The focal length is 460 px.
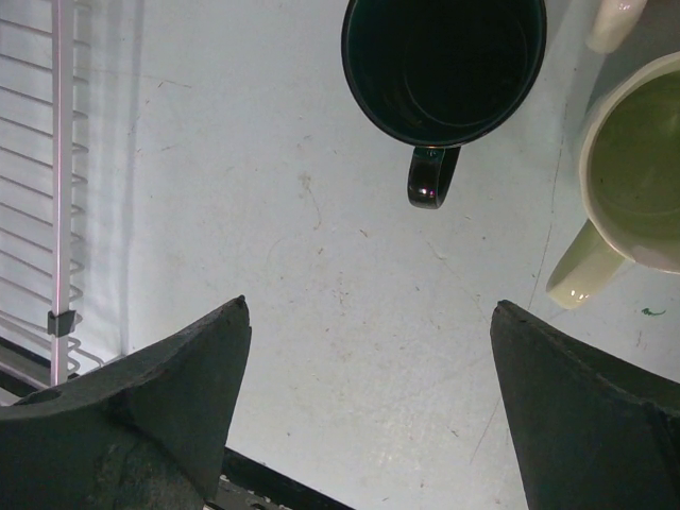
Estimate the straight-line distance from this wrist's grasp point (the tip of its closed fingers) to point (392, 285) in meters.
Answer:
0.177

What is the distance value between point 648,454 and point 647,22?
0.825 feet

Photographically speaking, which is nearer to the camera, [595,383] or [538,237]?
[595,383]

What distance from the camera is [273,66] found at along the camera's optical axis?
0.316 metres

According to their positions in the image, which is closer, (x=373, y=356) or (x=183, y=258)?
(x=373, y=356)

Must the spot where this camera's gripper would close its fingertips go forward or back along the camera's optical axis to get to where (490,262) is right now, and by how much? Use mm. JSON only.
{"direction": "forward", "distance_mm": 143}

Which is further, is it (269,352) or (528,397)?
(269,352)

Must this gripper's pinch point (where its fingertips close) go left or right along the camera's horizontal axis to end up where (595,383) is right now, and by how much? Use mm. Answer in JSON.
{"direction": "right", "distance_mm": 36}

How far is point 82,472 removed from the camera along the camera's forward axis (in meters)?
0.066

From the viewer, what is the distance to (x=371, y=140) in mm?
303

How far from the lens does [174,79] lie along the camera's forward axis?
13.78 inches

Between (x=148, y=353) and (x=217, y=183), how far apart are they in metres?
0.275

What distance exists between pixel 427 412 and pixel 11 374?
462mm

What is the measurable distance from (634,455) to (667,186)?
0.229 meters

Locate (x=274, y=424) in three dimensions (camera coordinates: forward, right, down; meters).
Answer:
(0.405, -0.056, 0.148)

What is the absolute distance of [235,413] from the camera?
0.420 metres

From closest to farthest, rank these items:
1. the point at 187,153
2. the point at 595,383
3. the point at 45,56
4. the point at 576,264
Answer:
the point at 595,383, the point at 576,264, the point at 187,153, the point at 45,56

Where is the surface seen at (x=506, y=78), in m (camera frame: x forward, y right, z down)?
(0.252, 0.094, -0.100)

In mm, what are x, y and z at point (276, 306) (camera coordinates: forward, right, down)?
(369, -49, 41)

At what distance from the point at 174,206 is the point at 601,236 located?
31.7cm

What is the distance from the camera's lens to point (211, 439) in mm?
116

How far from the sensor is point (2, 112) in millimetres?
432

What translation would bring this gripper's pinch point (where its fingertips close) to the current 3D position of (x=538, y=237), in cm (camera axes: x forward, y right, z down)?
(12.7, 11.3, -2.8)

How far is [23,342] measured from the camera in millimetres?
514

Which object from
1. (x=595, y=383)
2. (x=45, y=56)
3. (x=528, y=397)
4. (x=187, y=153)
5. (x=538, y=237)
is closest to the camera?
(x=595, y=383)

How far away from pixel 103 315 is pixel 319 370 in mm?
227

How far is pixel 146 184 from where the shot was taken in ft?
1.275
